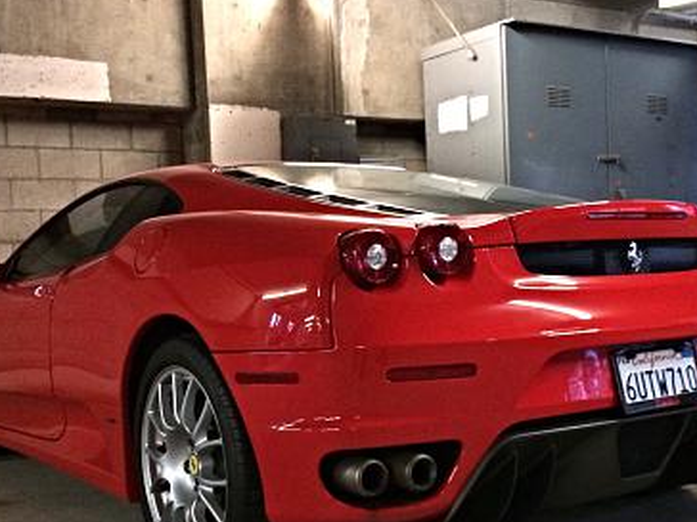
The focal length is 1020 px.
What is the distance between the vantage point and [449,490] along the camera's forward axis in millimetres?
2524

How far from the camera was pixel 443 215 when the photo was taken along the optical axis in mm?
2935

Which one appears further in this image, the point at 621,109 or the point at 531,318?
the point at 621,109

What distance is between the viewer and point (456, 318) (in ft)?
8.24

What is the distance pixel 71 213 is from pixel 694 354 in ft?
8.26

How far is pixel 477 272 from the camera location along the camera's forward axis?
8.49 feet

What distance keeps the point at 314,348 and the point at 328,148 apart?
262 inches

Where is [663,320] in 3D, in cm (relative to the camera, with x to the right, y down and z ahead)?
(88, 16, 278)

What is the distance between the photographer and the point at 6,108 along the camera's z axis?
8.23 m

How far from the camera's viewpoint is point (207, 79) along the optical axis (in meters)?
8.64

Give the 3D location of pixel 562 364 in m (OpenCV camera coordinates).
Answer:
(0.56, 0.27, 2.61)

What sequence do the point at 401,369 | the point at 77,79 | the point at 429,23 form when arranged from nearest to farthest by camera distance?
the point at 401,369, the point at 77,79, the point at 429,23

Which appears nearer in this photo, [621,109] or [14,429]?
[14,429]

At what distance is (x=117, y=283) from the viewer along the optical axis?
3230 mm

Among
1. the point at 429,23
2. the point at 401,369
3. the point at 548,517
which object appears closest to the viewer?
the point at 401,369

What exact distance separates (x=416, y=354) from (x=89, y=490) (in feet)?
8.33

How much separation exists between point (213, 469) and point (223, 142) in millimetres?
6012

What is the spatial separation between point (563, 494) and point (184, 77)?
6736 millimetres

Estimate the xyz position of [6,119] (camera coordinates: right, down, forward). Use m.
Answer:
(-2.68, -1.11, 8.24)

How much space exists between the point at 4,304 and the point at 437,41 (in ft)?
21.9

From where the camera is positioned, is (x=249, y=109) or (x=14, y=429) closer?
(x=14, y=429)

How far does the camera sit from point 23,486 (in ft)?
15.1

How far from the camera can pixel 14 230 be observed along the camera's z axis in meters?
8.23
